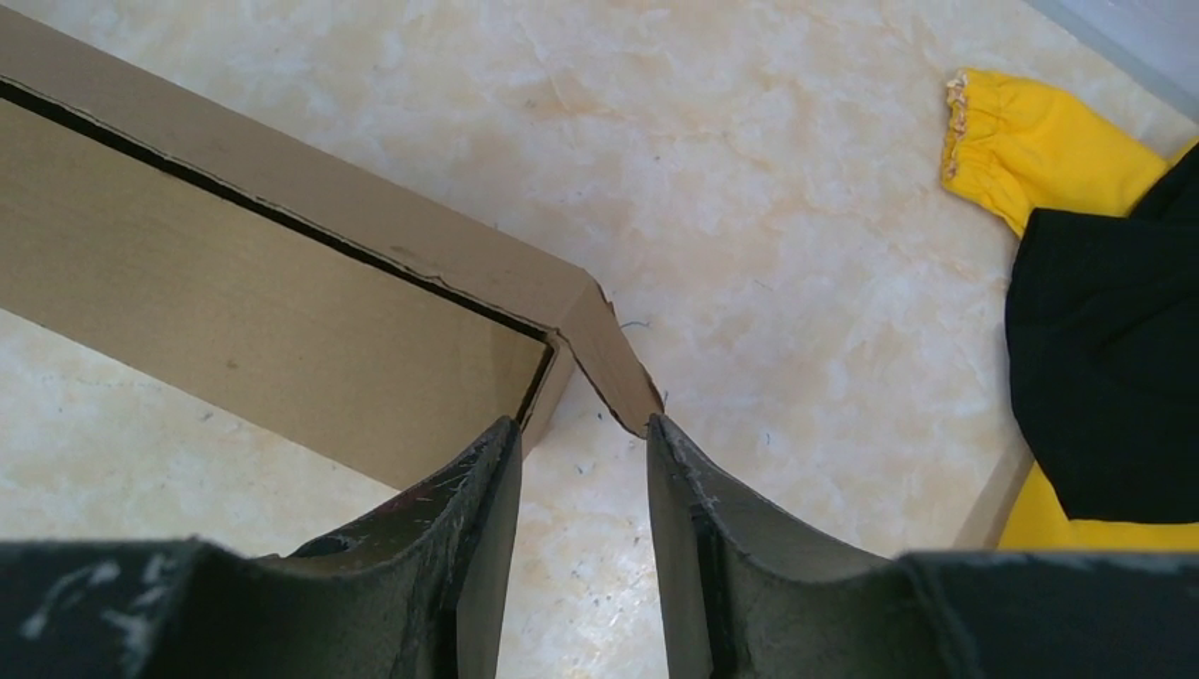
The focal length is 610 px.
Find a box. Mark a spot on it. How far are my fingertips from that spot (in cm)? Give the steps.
Where the fingertips would meet: pixel (583, 428), depth ≈ 14.9 cm
Box: pixel (214, 253), depth ≈ 18.3 cm
Ahead = object depth - fingertip depth = 18.3 - 14.9 = 3.4 cm
Right of the fingertips ≈ -11.3 cm
Down from the fingertips ≈ -4.8 cm
Distance = sqrt(ahead^2 + right^2 + down^2) = sqrt(3.4^2 + (-11.3)^2 + (-4.8)^2) = 12.7 cm
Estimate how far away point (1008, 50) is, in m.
0.408
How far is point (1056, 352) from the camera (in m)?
0.367
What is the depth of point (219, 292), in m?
0.184
